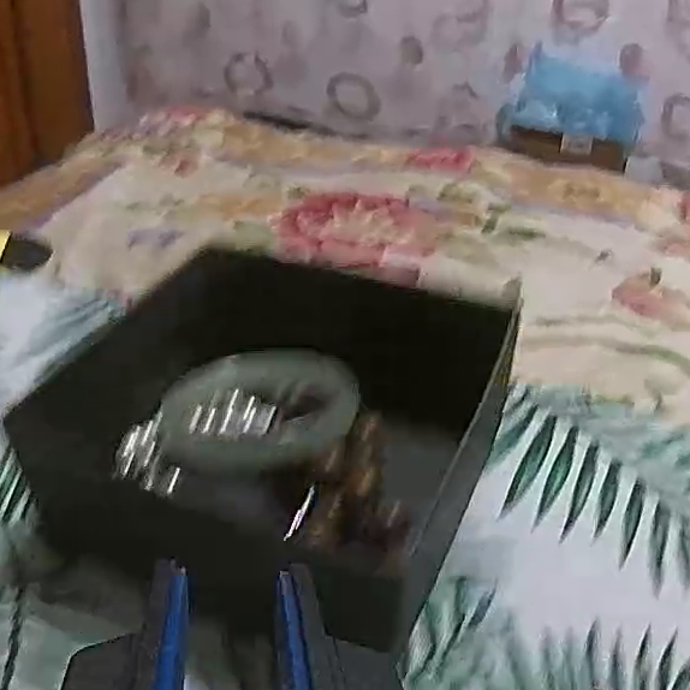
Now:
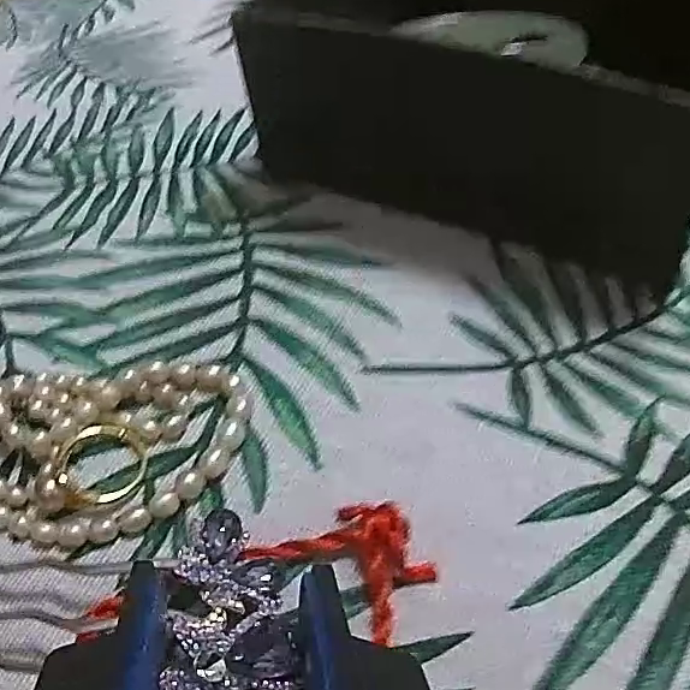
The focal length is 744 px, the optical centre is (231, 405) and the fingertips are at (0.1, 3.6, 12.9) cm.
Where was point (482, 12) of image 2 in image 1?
[269, 352]
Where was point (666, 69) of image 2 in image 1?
[439, 413]
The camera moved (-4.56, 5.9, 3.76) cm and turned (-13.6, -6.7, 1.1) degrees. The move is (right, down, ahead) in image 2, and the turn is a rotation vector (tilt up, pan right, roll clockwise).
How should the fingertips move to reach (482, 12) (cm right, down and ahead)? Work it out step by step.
In image 1: (269, 352)
Lens distortion: too large to triangulate
Estimated depth ≈ 24.3 cm
Right of the camera ≈ 9.6 cm
Down from the camera ≈ -15.0 cm
From the fingertips = (right, down, depth) - fingertips = (9.6, -15.0, 24.3) - (0.1, 3.6, 12.9) = (9.5, -18.6, 11.4) cm
Between the fingers? no
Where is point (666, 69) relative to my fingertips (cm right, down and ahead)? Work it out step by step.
In image 1: (439, 413)
Lens distortion: too large to triangulate
Estimated depth ≈ 21.4 cm
Right of the camera ≈ 15.7 cm
Down from the camera ≈ -12.2 cm
From the fingertips = (right, down, depth) - fingertips = (15.7, -12.2, 21.4) - (0.1, 3.6, 12.9) = (15.6, -15.8, 8.5) cm
Between the fingers? no
